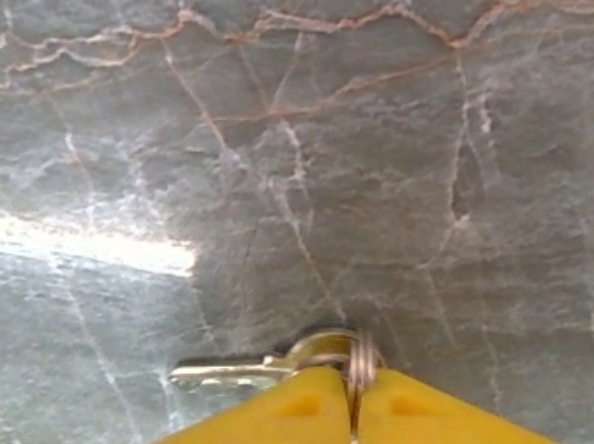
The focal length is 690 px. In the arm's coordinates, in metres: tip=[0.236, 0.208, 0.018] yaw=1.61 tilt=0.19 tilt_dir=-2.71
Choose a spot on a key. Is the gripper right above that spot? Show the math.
Key: pixel (228, 370)
Going straight down, the gripper lands at: (362, 384)
Error right in the image ~ -0.019 m
Error up in the image ~ 0.002 m
Image right, in the arm's axes = (cos(yaw), sin(yaw)) = (cos(1.61), sin(1.61)) = (-0.039, 0.999)
Image up, in the arm's axes = (-sin(yaw), cos(yaw)) = (-0.999, -0.039)
Move = error right * image right + error up * image up = -0.019 * (-0.039, 0.999) + 0.002 * (-0.999, -0.039) = (-0.001, -0.019) m
Goal = tip + move = (0.236, 0.208) + (-0.001, -0.019) = (0.235, 0.189) m
Length of the move = sqrt((-0.001)**2 + (-0.019)**2) = 0.019 m
Lined up (within 0.02 m)? 0.019 < 0.02, so yes
